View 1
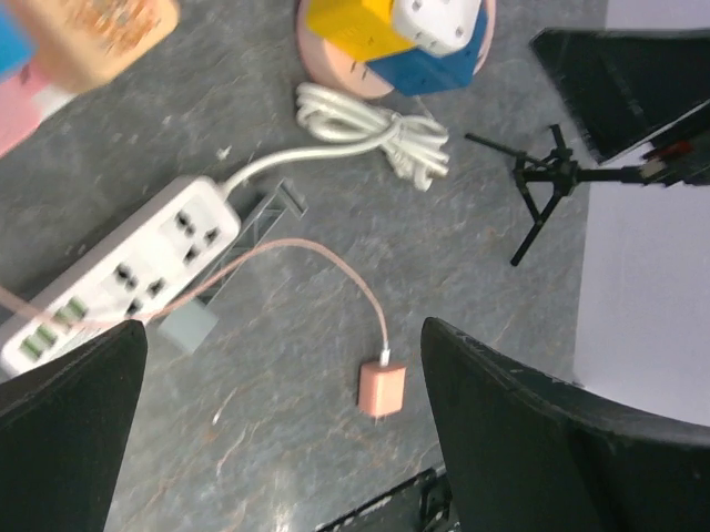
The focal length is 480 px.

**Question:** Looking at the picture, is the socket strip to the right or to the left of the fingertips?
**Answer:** left

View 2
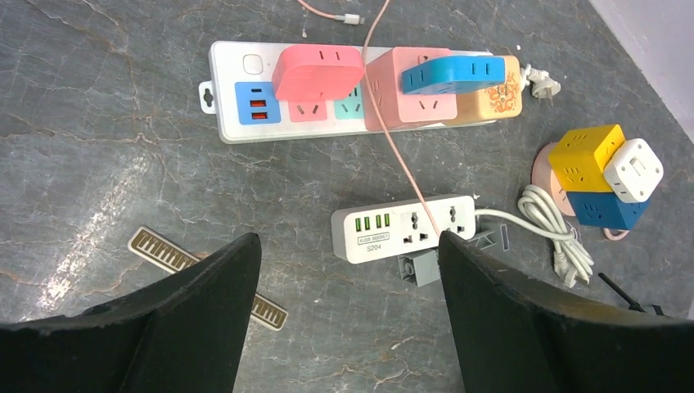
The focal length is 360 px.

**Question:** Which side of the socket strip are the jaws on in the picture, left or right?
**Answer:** right

